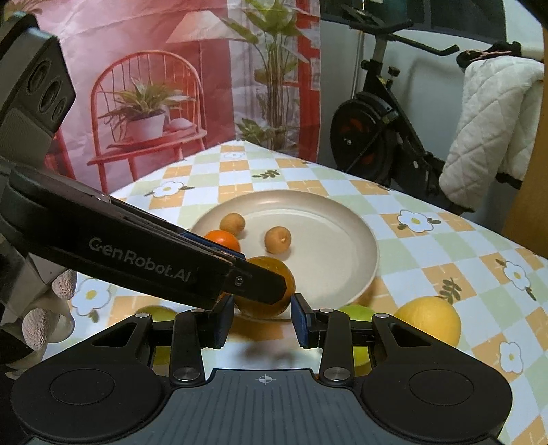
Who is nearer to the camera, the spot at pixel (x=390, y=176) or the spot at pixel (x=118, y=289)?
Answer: The spot at pixel (x=118, y=289) is the nearer one.
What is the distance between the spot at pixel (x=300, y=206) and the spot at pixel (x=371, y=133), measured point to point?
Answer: They're about 955 millimeters apart.
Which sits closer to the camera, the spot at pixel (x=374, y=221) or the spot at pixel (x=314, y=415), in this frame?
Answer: That would be the spot at pixel (x=314, y=415).
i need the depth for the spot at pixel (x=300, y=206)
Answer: About 322 millimeters.
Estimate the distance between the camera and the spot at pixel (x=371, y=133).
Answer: 1034 millimeters from the camera.
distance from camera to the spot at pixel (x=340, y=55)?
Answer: I'd estimate 1150 millimeters.
